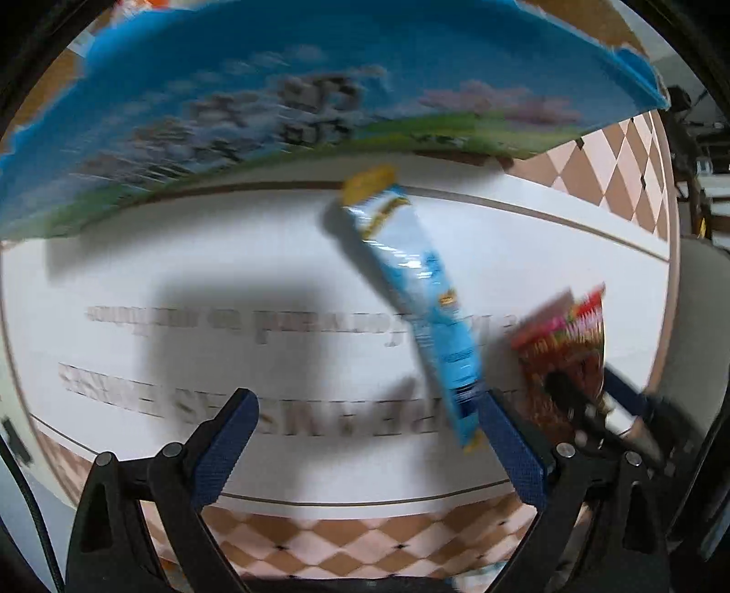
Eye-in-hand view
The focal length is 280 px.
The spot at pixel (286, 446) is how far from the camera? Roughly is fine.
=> About 184mm.
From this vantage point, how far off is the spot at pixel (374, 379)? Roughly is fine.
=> About 179mm.
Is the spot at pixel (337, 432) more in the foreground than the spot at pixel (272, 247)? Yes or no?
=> No.
